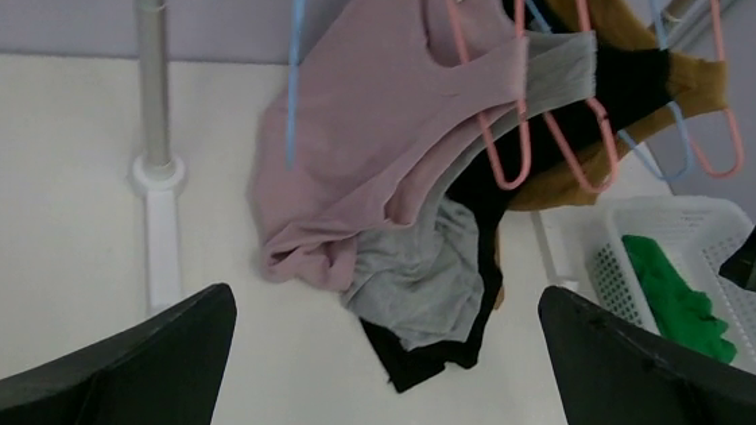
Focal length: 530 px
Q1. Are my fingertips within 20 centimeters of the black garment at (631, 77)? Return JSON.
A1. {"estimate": false}

